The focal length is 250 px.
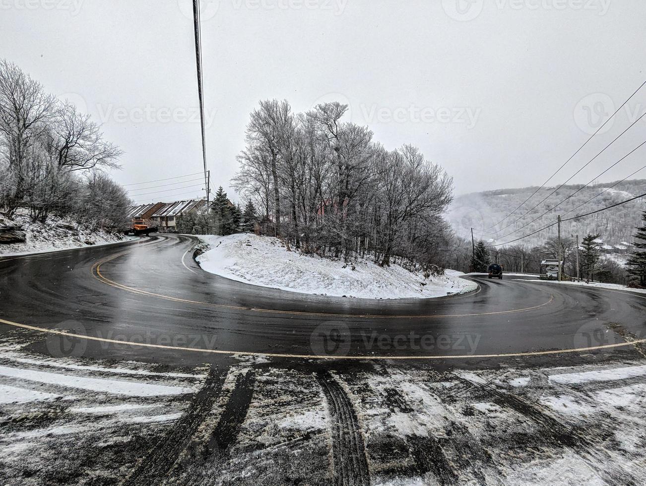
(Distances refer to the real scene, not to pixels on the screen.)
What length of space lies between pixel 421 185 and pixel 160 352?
19690 mm

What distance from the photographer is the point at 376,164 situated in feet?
64.2

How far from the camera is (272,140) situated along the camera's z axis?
75.5 ft

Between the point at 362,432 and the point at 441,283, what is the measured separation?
23.0 meters

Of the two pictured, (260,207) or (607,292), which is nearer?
(607,292)

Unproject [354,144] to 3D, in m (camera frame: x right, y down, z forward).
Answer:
(2.25, -7.17, 17.83)

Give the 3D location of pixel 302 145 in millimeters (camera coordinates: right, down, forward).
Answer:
(-1550, -7374, 18516)

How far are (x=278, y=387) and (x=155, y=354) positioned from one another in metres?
2.58

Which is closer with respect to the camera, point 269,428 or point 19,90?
point 269,428

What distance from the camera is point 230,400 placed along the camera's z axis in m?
3.25

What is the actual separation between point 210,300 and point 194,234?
4141cm

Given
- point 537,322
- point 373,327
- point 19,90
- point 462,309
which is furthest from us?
point 19,90

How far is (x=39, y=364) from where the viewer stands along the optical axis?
3.92m

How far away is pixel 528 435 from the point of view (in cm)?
288

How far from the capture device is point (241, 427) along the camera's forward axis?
2.79 m

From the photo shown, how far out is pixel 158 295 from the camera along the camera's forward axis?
340 inches

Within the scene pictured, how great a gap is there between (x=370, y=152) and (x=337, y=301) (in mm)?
12845

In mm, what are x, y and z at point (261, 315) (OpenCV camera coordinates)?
(-1814, 2152, 7285)

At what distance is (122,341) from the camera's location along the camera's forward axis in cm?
496

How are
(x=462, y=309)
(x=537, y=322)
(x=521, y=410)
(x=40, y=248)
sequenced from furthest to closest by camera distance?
(x=40, y=248), (x=462, y=309), (x=537, y=322), (x=521, y=410)

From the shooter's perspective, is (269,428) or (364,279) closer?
(269,428)

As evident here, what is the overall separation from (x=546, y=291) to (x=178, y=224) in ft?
189

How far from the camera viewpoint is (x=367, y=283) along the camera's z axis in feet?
47.0
